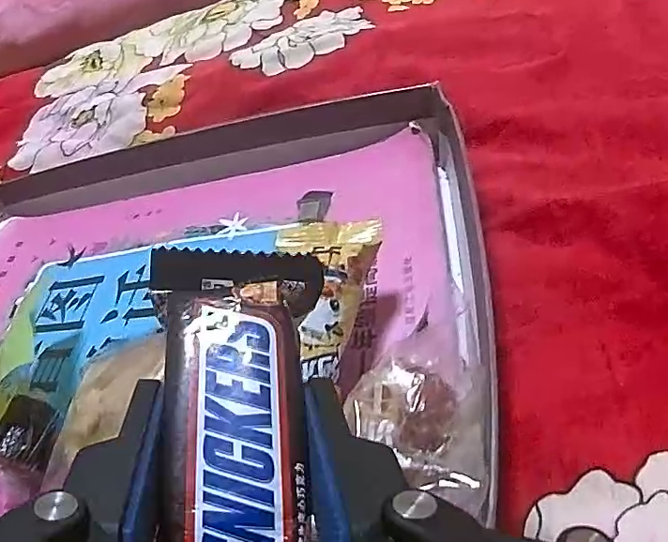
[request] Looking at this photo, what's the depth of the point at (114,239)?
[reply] 31 centimetres
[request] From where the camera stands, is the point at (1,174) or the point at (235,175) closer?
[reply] the point at (235,175)
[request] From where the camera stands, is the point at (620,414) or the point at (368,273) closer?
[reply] the point at (620,414)
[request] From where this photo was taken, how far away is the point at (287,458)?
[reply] 10 centimetres
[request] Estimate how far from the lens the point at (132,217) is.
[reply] 32 centimetres
